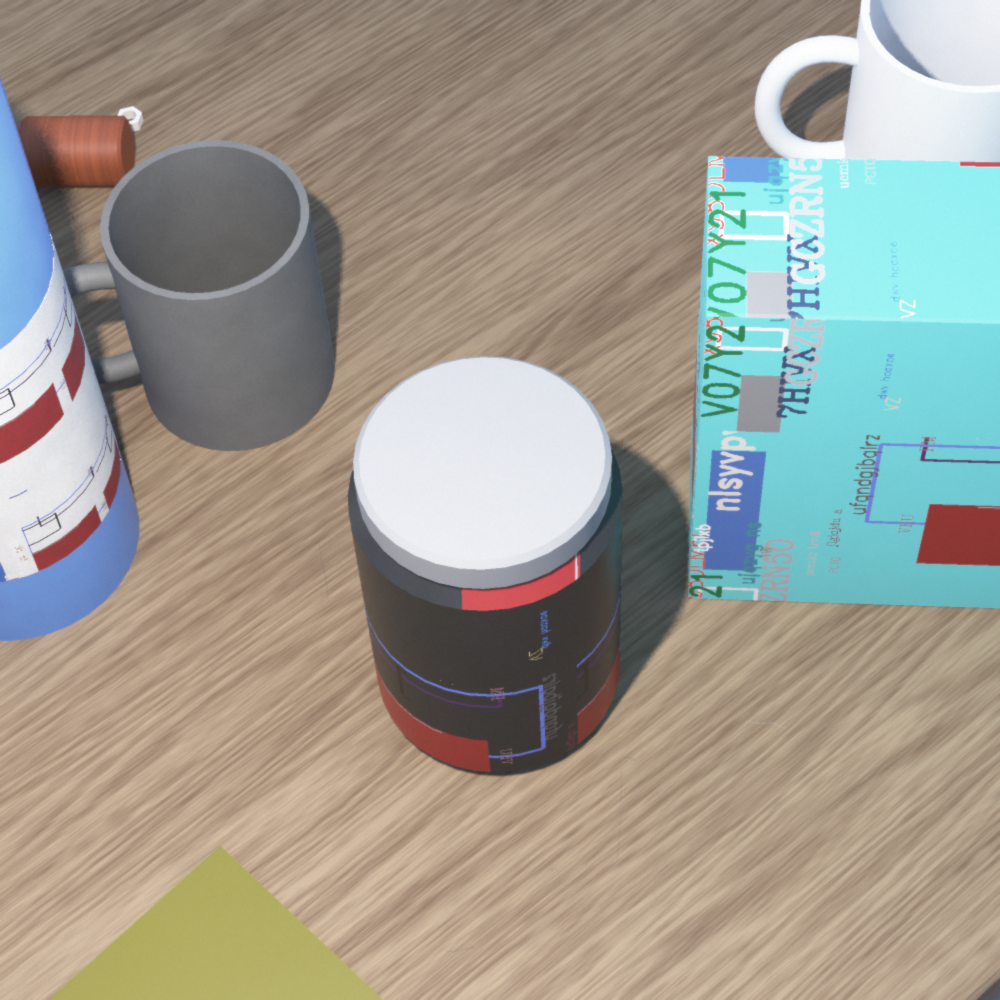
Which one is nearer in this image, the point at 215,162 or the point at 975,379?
the point at 975,379

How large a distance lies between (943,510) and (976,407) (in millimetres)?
59

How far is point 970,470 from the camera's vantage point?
71.6cm

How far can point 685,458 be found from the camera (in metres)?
0.83

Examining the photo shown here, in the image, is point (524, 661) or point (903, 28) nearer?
point (524, 661)

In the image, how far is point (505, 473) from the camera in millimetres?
665

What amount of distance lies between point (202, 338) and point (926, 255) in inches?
10.30

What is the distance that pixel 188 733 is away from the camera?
2.534ft

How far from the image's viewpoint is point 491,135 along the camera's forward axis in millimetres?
924

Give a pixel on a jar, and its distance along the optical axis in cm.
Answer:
[490, 561], 64.9 cm

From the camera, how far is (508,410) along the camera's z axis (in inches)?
26.71

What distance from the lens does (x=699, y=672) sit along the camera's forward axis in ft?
2.55

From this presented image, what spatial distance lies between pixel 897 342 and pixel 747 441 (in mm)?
68

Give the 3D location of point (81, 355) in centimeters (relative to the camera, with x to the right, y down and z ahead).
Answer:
(-13.8, -4.8, 72.7)

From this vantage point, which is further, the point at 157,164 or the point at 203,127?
the point at 203,127

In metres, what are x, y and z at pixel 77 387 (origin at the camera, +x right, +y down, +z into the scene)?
(-0.139, -0.037, 0.725)

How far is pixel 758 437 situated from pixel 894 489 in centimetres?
5.4

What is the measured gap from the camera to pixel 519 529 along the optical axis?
65.4 centimetres

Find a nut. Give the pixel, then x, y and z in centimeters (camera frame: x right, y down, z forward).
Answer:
(132, 115), at (-15.6, -16.4, 93.5)
